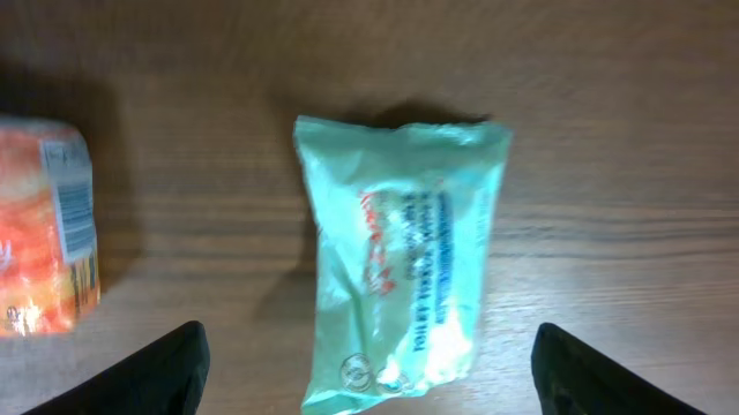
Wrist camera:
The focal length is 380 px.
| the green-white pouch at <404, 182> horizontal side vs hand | right |
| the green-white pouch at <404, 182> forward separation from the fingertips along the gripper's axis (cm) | 5.1 |
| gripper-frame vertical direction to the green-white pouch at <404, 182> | up |
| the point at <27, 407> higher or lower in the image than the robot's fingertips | lower |
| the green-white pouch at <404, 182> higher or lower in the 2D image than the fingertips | higher |
